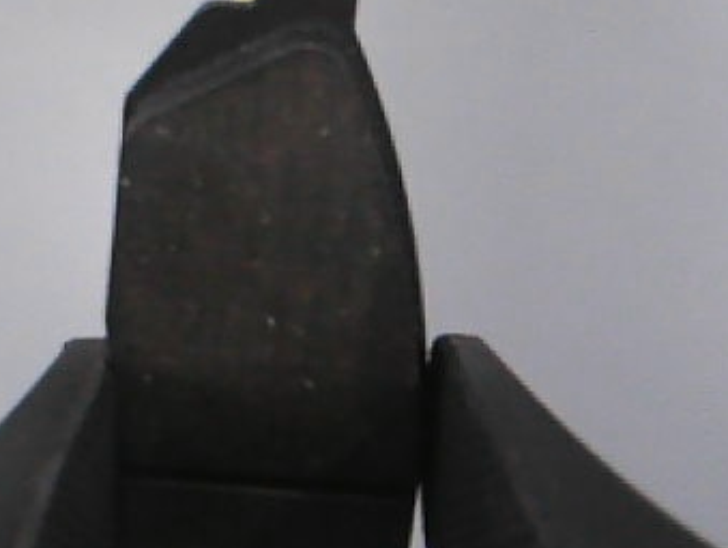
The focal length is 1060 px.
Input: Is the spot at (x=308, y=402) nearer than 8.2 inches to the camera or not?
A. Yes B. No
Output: A
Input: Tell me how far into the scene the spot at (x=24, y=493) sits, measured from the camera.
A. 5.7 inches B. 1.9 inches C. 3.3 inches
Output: C
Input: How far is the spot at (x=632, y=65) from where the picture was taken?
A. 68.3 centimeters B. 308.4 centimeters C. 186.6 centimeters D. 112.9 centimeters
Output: D
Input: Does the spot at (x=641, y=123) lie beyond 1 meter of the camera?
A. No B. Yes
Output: B
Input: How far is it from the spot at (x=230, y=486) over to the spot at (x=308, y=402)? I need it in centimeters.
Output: 1.2 centimeters.
